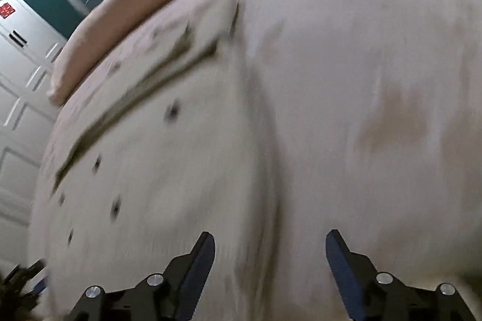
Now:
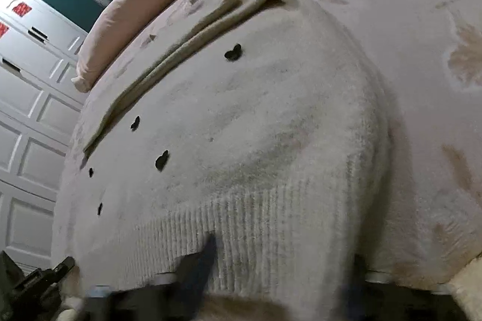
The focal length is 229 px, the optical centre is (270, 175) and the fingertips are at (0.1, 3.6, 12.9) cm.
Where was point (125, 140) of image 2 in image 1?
[89, 176]
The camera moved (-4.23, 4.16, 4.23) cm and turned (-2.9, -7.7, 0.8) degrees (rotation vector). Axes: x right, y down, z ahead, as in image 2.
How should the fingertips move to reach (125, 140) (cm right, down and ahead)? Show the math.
Same point in image 1: (89, 176)
Lens distortion: too large to triangulate
Estimated depth ≈ 27.2 cm
Right of the camera ≈ -20.3 cm
Down from the camera ≈ -4.9 cm
Offset = (right, down, depth) − fingertips = (-20.3, -4.9, 27.2) − (0.1, 3.6, 12.9) = (-20.4, -8.5, 14.3) cm
Between the fingers? no
